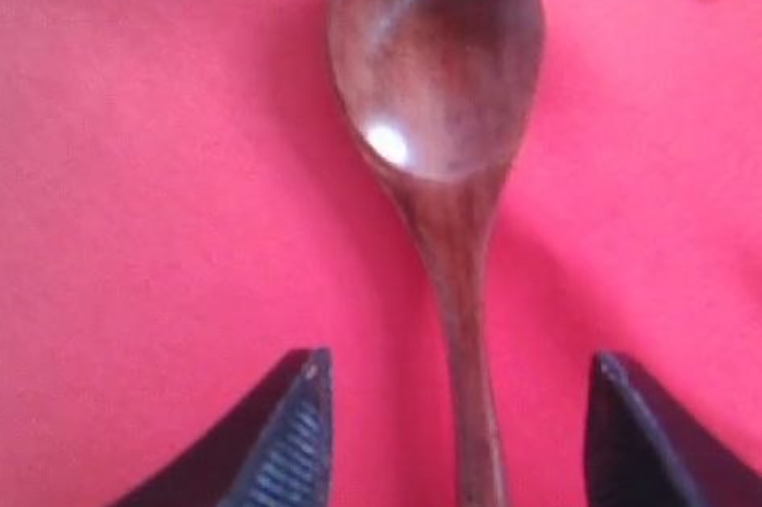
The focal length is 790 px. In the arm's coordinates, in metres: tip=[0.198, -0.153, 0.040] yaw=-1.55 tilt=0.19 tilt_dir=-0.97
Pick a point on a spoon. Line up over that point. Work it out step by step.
Spoon: at (441, 58)
Where the gripper would land: (435, 306)
Error right in the picture ≈ 0.002 m
Error up in the picture ≈ 0.050 m
Picture right, in the arm's axes = (cos(yaw), sin(yaw)) = (cos(-1.55), sin(-1.55)) = (0.021, -1.000)
Picture up, in the arm's axes = (-sin(yaw), cos(yaw)) = (1.000, 0.021)
Move = error right × picture right + error up × picture up = 0.002 × (0.021, -1.000) + 0.050 × (1.000, 0.021) = (0.050, -0.001) m
Target = tip + move = (0.198, -0.153) + (0.050, -0.001) = (0.248, -0.154) m
Length of the move = √(0.050² + (-0.001)²) = 0.050 m
Already lined up (within 0.02 m)? 0.050 ≥ 0.02, so no
